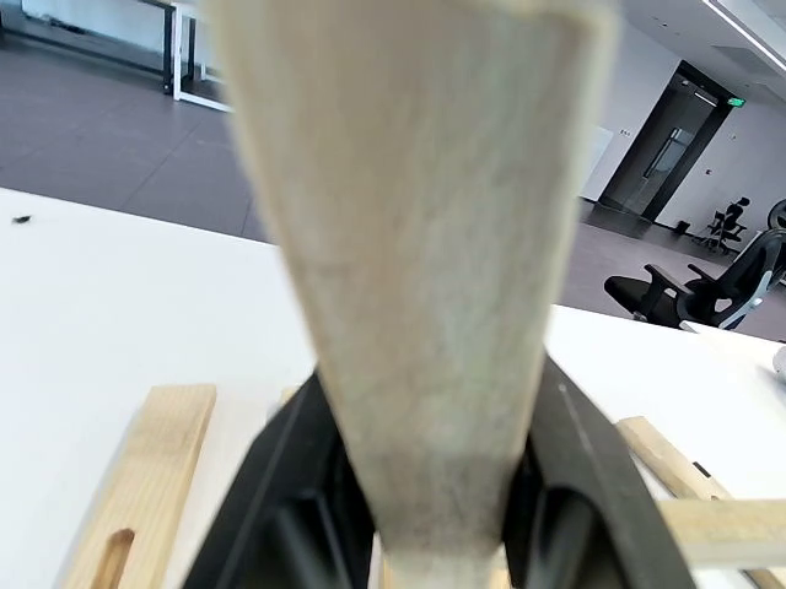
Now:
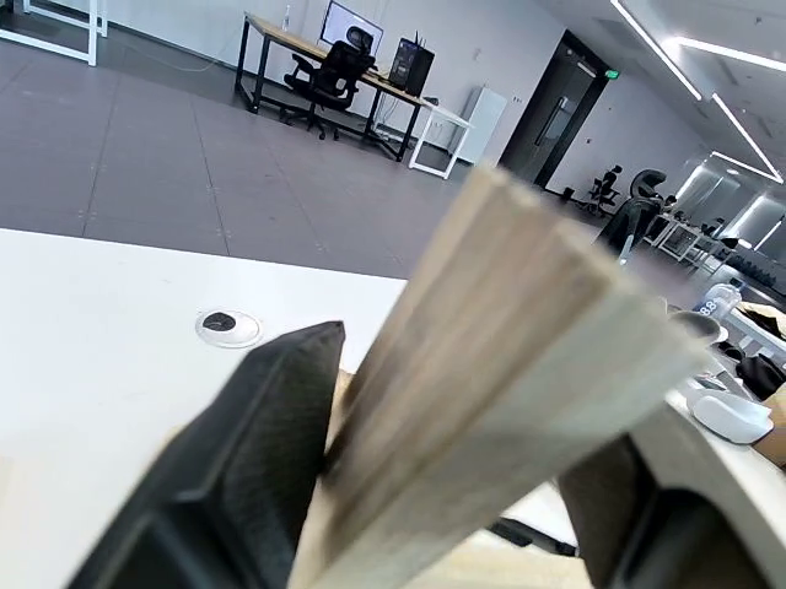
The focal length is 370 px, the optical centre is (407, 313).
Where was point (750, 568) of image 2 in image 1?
on the gripper
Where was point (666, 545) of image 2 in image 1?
on the gripper
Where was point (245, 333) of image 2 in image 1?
hidden
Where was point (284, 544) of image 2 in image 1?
on the gripper
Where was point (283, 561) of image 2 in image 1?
on the gripper
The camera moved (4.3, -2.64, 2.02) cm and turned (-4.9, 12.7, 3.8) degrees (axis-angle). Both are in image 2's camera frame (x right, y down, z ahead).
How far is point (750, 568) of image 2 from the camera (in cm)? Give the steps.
Match in image 1: it moves with the camera, so can't triangulate
Depth ≈ 4.2 cm
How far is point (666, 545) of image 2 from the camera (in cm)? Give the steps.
Match in image 1: it moves with the camera, so can't triangulate
Depth ≈ 5.0 cm
